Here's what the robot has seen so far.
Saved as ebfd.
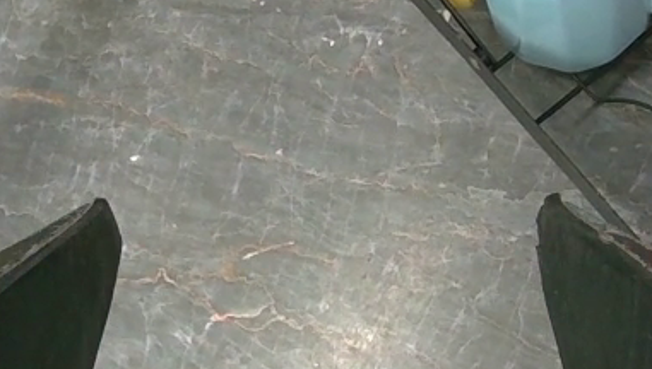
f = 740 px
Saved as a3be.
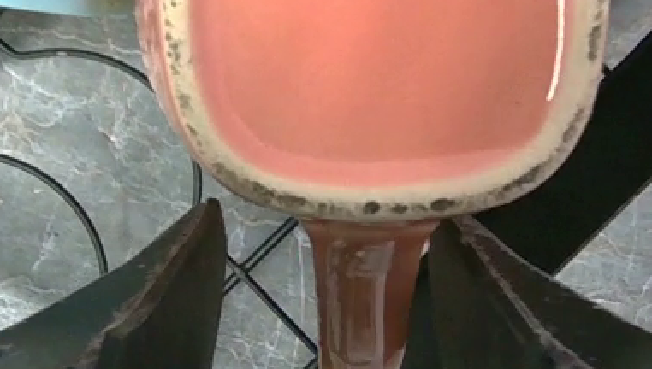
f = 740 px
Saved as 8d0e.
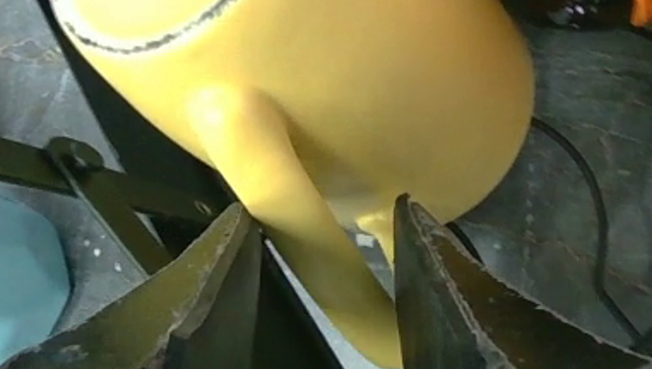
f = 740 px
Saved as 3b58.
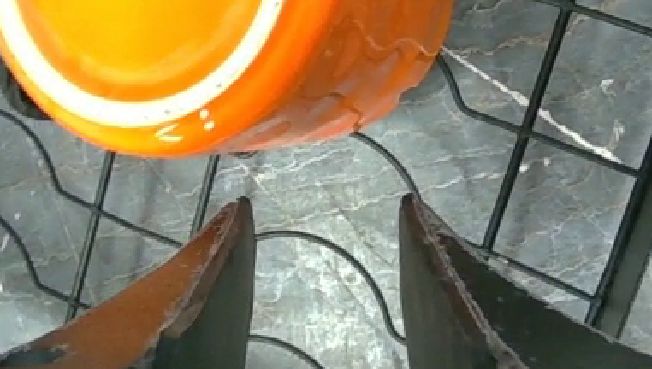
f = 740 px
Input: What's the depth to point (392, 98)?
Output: It's roughly 19.6cm from the lens.
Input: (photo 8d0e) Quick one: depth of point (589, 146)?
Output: Estimated at 20.9cm.
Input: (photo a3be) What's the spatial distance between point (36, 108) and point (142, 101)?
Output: 2.9cm
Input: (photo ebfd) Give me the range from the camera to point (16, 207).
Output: It's about 51.8cm away.
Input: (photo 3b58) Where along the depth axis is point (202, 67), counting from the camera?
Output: 13.4cm or so.
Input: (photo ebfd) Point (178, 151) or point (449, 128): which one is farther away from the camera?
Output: Probably point (178, 151).
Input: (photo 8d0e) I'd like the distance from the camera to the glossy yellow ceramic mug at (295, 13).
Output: Roughly 12.2cm from the viewpoint.
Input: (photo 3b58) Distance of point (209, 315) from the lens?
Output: Approximately 9.3cm.
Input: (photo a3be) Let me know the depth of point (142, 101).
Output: 20.7cm from the camera.
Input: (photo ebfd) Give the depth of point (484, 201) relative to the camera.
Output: The depth is 39.6cm.
